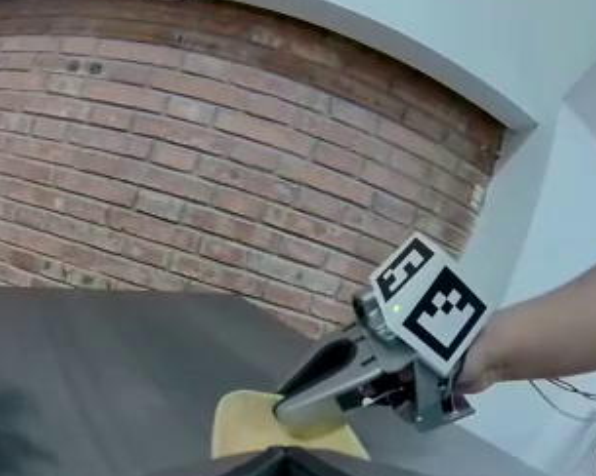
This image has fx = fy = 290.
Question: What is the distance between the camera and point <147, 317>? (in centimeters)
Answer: Looks like 39.1 centimeters.

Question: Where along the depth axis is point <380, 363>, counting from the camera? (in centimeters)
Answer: Its depth is about 19.9 centimeters.

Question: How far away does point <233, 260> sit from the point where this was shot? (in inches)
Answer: That's 27.3 inches.

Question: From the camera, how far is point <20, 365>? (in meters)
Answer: Around 0.185 meters.

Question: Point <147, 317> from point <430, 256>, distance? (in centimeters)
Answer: Roughly 38.4 centimeters in a straight line.

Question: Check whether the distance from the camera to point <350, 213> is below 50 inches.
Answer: Yes

